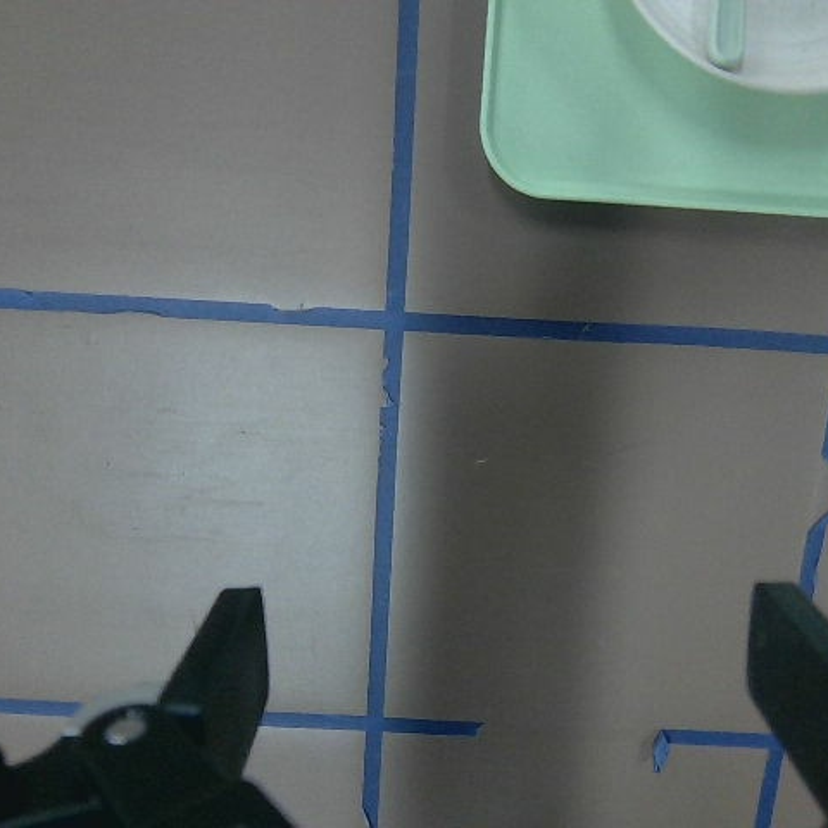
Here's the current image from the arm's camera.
[request] For the plate seen at (x=806, y=47), what's the left/right correction for the gripper?
[reply] 0.16 m to the right
[request] State the up/down offset of the plate seen at (x=806, y=47) from the gripper's pointing line in the end effector's frame.
[reply] 0.16 m up
[request] How far forward, along the gripper's axis, is the plate seen at (x=806, y=47) from the tips of the jaws?
[reply] roughly 0.27 m
